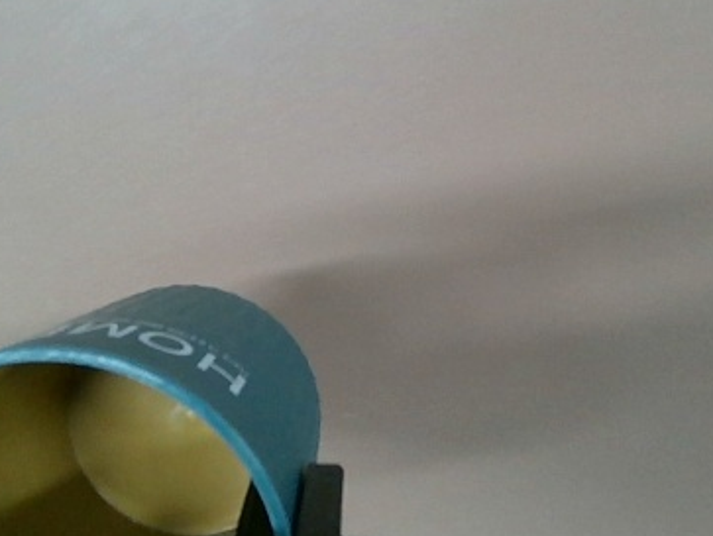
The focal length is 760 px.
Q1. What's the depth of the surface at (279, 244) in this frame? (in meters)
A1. 0.312 m

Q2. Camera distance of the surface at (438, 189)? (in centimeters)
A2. 30.3 cm

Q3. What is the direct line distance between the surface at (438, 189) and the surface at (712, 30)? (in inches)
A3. 4.7 in

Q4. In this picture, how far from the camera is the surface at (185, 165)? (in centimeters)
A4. 30.6 cm

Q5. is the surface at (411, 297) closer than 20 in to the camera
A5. yes

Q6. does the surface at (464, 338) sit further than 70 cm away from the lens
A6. no

